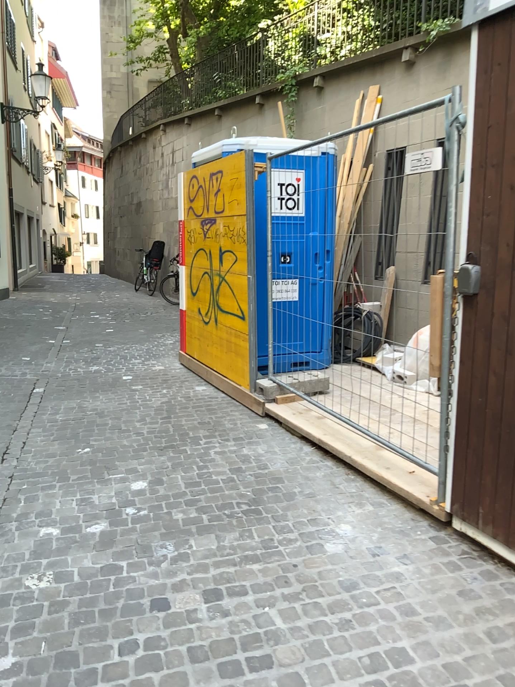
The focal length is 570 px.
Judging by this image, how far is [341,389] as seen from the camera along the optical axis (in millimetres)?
4901

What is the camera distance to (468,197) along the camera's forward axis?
97.2 inches

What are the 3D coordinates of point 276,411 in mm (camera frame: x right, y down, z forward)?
(152, 522, 4450)

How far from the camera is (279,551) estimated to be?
2.70 m

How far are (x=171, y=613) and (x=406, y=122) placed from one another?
2511mm

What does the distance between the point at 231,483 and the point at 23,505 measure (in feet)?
3.83

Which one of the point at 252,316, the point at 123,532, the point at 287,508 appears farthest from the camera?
the point at 252,316

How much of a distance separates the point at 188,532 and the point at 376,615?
1.05 metres

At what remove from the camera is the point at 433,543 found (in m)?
2.75

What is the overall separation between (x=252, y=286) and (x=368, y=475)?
1956 mm

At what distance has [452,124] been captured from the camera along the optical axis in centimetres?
254

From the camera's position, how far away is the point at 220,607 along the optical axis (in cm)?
230

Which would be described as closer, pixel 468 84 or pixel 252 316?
pixel 468 84

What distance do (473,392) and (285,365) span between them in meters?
2.47

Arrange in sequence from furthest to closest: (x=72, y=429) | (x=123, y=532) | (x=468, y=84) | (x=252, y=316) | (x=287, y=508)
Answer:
1. (x=252, y=316)
2. (x=72, y=429)
3. (x=287, y=508)
4. (x=123, y=532)
5. (x=468, y=84)

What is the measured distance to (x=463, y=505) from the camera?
2711 millimetres

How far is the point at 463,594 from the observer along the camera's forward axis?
2.36 metres

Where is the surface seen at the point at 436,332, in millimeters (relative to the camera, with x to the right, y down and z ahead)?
(861, -52, 2765)

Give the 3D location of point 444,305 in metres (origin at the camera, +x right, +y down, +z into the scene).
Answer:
(0.88, -0.18, 2.70)

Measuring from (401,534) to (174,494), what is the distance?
128cm

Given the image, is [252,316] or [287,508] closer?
[287,508]

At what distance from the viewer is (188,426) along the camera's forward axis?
174 inches
